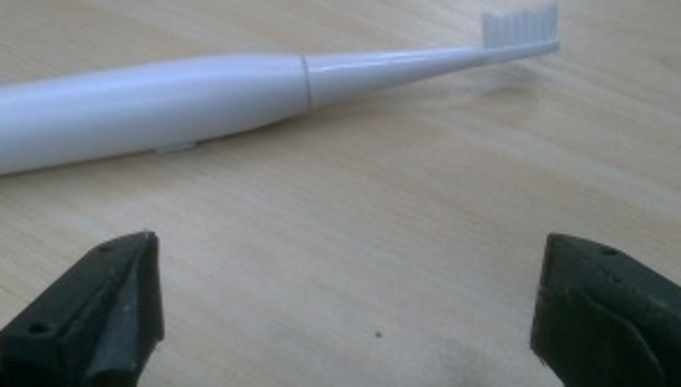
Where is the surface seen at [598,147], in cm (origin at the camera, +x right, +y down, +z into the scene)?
(8.3, -1.5, 17.0)

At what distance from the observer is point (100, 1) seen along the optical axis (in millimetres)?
196

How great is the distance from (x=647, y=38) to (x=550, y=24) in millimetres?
49

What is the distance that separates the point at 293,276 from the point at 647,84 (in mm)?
143

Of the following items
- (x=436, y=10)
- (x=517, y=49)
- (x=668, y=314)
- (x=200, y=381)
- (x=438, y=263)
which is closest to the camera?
(x=668, y=314)

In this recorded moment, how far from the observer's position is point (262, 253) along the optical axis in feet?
0.460

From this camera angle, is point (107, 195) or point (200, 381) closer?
point (200, 381)

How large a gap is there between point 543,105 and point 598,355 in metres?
0.116

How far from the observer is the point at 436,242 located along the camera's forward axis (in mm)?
146

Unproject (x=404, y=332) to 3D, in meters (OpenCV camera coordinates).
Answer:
(0.016, 0.036, 0.131)

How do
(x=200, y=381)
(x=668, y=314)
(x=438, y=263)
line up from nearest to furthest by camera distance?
(x=668, y=314), (x=200, y=381), (x=438, y=263)

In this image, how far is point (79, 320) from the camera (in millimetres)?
62

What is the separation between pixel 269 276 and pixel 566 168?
99 mm

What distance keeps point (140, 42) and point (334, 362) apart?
0.446 ft

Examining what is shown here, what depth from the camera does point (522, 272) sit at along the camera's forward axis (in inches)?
5.62

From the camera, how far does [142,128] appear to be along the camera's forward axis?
0.146 metres

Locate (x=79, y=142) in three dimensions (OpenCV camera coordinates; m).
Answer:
(-0.077, -0.015, 0.144)

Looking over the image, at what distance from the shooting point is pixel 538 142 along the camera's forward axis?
16.9cm

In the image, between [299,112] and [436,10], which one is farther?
[436,10]

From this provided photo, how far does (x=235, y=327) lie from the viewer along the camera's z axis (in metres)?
0.128

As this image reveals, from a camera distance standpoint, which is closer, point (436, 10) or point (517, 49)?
point (517, 49)

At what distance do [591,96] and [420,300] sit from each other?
10.1cm

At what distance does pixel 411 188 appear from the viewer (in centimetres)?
15.6
